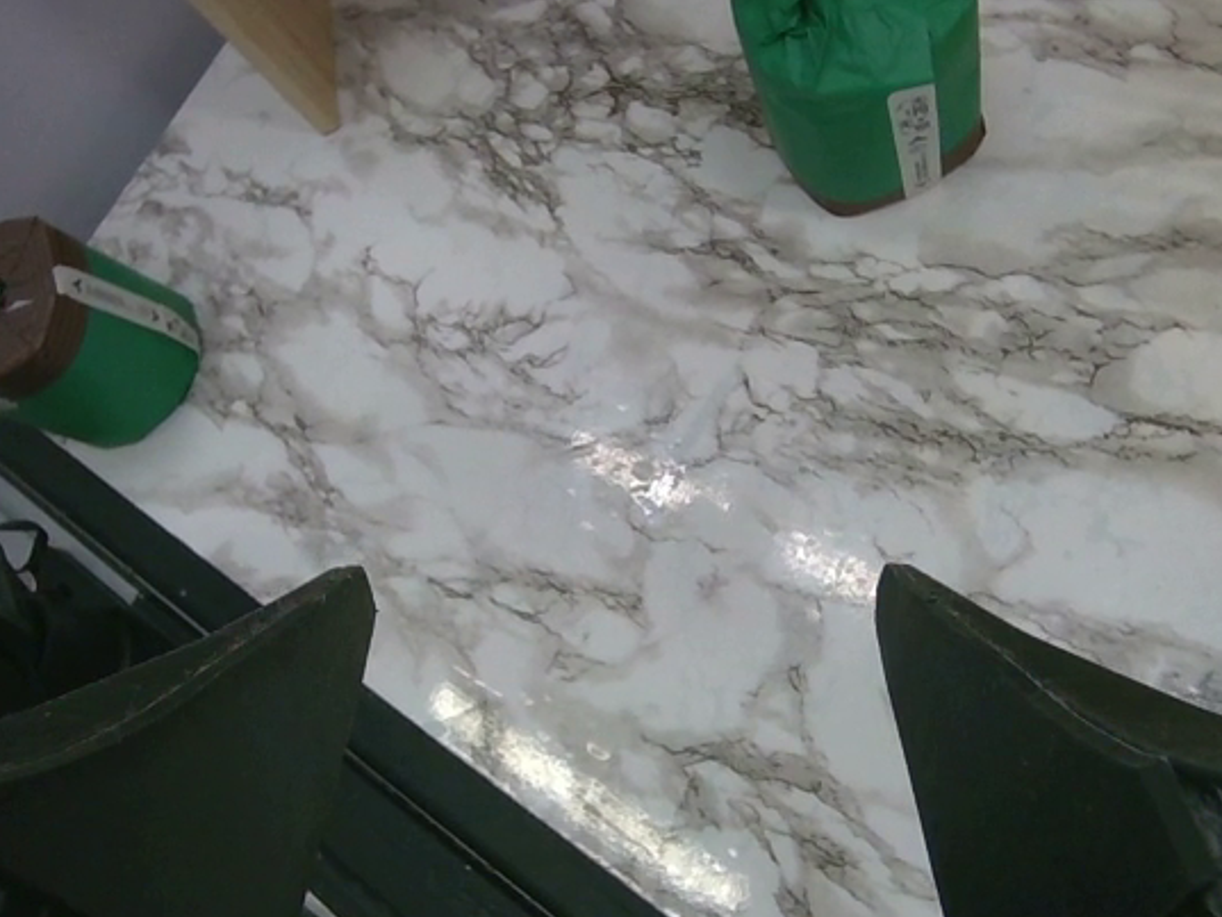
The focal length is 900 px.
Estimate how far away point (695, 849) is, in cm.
41.0
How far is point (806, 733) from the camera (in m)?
0.410
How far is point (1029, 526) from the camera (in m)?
0.407
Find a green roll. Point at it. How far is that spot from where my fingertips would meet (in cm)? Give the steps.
Where the fingertips would meet: at (617, 587), depth ≈ 14.9 cm
Green roll: at (854, 7), depth ≈ 37.0 cm
Ahead = object depth − fingertip depth = 37.0 − 14.9 = 22.1 cm
Right of the fingertips ≈ 8.9 cm
Down from the fingertips ≈ -21.2 cm
Total distance = √(ahead² + right² + down²) = √(22.1² + 8.9² + (-21.2)²) = 31.9 cm
